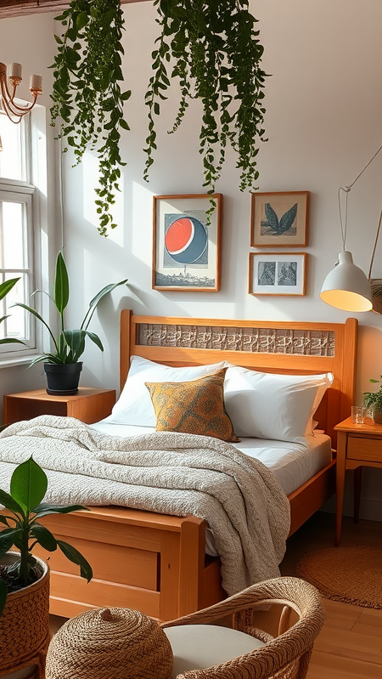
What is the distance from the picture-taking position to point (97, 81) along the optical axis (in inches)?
73.5

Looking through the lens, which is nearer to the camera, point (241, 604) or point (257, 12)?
point (241, 604)

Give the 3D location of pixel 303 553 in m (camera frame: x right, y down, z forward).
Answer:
(0.60, 1.14, 4.04)

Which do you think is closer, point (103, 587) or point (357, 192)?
point (103, 587)

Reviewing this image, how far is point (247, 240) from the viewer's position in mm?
4834

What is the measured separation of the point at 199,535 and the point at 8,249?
3.12 meters

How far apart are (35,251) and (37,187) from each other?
1.44 feet

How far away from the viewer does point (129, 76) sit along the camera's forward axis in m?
5.13

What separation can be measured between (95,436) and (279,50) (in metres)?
2.61

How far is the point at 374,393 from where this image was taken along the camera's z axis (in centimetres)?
422

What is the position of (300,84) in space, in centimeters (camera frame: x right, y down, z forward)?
(65, -151, 463)

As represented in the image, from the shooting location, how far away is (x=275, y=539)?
3274 mm

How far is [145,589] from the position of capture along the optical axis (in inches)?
114

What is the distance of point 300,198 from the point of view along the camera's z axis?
15.2 feet

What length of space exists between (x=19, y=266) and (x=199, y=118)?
1592mm

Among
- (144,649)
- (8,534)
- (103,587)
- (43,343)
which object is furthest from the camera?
(43,343)

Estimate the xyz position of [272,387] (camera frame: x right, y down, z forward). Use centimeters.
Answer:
(46, 27, 431)

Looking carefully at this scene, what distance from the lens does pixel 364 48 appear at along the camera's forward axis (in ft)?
14.6

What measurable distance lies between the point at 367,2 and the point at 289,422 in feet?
7.90

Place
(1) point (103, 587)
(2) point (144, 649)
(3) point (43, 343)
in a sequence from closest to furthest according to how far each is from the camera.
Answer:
(2) point (144, 649)
(1) point (103, 587)
(3) point (43, 343)

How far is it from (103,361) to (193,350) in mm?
739

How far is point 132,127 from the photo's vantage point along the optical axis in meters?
5.19
